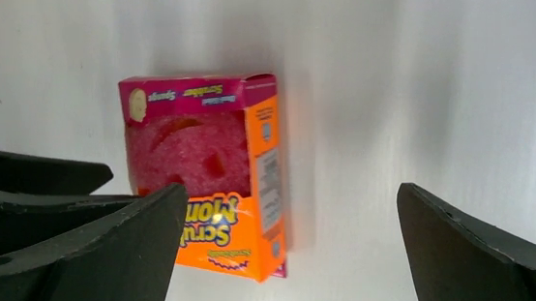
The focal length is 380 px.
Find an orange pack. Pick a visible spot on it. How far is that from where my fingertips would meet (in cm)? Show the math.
Where the fingertips would meet: pixel (290, 190), depth ≈ 14.9 cm
Orange pack: pixel (201, 133), depth ≈ 23.8 cm
Forward = object depth - fingertip depth = 23.8 - 14.9 = 8.9 cm
Right of the fingertips ≈ -5.8 cm
Down from the fingertips ≈ -2.4 cm
Total distance = √(forward² + right² + down²) = √(8.9² + (-5.8)² + (-2.4)²) = 10.9 cm
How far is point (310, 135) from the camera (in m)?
0.253
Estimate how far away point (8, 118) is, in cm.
38.5
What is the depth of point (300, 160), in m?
0.260
